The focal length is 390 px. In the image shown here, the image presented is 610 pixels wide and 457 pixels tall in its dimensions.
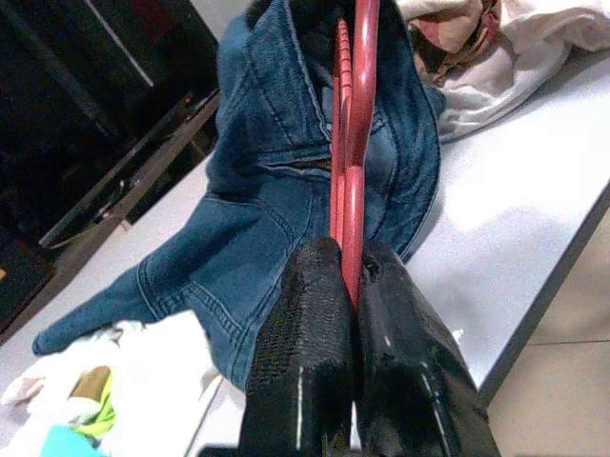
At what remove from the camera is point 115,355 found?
1.104 feet

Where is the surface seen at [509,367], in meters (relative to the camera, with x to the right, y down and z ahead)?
(0.106, 0.073, 0.205)

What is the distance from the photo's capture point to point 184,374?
0.974 ft

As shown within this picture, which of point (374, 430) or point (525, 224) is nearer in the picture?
point (374, 430)

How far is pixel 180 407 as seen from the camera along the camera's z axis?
285mm

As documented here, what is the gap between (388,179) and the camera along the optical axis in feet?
0.84

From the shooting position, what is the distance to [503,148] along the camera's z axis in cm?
31.1

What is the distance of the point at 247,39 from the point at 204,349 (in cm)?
22.7

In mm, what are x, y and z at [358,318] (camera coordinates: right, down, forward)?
(9, 16, 70)

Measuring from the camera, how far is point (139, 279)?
369 mm

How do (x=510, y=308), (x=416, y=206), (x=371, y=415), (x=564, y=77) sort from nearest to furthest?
1. (x=371, y=415)
2. (x=510, y=308)
3. (x=416, y=206)
4. (x=564, y=77)

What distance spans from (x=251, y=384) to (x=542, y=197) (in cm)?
25.6

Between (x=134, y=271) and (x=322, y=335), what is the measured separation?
358 millimetres

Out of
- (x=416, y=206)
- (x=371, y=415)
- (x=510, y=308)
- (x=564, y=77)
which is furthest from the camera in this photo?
(x=564, y=77)

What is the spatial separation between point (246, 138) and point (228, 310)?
13.2cm

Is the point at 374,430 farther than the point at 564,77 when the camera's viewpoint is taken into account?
No

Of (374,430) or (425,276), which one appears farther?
(425,276)

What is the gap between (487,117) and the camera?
0.34 meters

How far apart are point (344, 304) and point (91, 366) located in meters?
0.34

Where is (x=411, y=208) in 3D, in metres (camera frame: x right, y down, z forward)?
(0.071, -0.014, 0.269)

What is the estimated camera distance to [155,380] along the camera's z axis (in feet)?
0.97

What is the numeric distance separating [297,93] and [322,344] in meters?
0.19

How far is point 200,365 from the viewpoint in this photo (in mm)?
302
